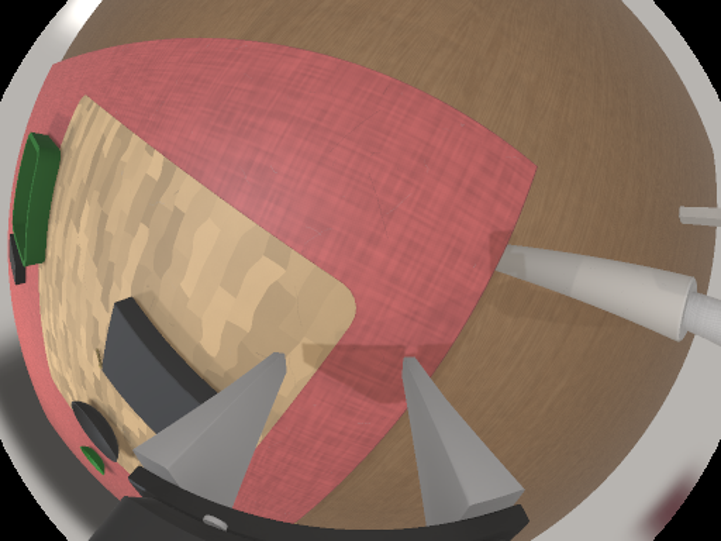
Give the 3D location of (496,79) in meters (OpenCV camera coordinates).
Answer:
(0.555, -0.779, 0.690)

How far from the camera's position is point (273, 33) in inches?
26.30

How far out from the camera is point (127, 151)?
0.113 metres

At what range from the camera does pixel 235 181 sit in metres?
0.119

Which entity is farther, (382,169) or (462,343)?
(462,343)

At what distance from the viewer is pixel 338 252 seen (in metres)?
0.124

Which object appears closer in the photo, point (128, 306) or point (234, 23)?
point (128, 306)

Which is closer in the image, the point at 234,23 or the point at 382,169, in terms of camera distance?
the point at 382,169

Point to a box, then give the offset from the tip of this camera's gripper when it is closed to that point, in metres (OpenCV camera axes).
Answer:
(149,369), offset (-0.137, 0.022, 0.003)

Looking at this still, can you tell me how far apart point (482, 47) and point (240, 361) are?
1292 millimetres

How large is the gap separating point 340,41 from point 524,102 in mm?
790

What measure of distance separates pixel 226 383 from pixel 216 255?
3.41 inches

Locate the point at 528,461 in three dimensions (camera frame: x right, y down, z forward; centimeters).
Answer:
(109.2, 123.9, 99.8)

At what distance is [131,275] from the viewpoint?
128 mm

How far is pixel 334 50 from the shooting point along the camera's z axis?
0.689 meters

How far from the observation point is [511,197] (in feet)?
0.384

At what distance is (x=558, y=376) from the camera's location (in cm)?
89.0

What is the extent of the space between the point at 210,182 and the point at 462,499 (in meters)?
0.167
